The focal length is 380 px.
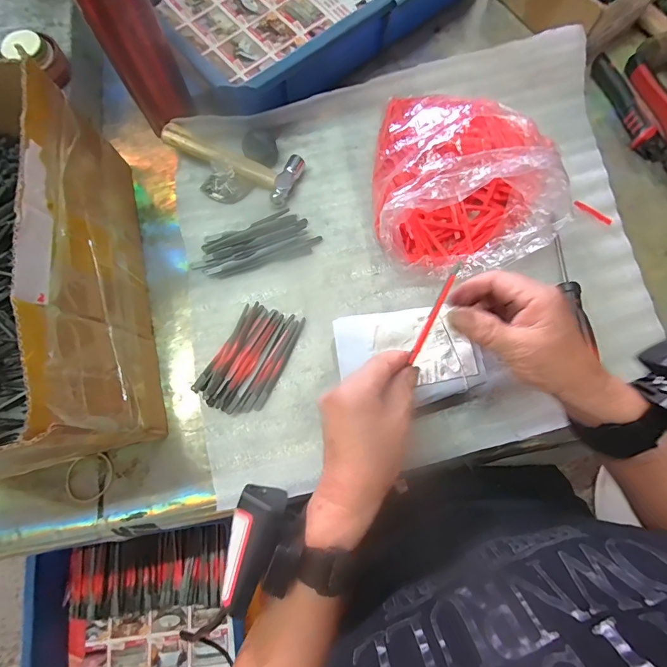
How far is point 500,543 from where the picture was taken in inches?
9.68

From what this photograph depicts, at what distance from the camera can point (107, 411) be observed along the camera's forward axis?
290mm

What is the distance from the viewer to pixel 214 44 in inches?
19.48

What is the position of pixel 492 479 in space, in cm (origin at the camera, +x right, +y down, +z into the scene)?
(14.7, 13.5, 35.6)

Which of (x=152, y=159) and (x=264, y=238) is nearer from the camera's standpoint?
(x=264, y=238)

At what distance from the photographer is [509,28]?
0.513m

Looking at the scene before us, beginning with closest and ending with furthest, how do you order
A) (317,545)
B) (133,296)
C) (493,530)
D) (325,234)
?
1. (317,545)
2. (493,530)
3. (133,296)
4. (325,234)

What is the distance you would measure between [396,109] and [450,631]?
1.542 ft

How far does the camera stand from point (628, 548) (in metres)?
0.209

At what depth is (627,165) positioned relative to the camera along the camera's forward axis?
0.464 meters

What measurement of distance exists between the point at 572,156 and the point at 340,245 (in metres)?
0.298

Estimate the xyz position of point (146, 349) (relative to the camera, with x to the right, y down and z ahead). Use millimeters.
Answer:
(-182, 16, 373)

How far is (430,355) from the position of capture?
1.133 ft

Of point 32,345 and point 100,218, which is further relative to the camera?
point 100,218

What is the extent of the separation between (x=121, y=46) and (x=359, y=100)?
247mm

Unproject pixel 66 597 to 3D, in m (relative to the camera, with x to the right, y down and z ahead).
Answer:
(-0.392, 0.388, 0.563)

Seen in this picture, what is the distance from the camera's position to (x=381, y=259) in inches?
16.38

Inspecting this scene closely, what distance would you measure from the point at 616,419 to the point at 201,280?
38.2cm

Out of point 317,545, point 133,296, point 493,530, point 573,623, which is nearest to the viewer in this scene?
point 573,623

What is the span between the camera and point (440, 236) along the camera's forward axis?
0.416m

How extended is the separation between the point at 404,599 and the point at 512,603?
0.063m

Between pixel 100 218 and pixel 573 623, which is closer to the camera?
pixel 573 623

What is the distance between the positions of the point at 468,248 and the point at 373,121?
0.195 meters
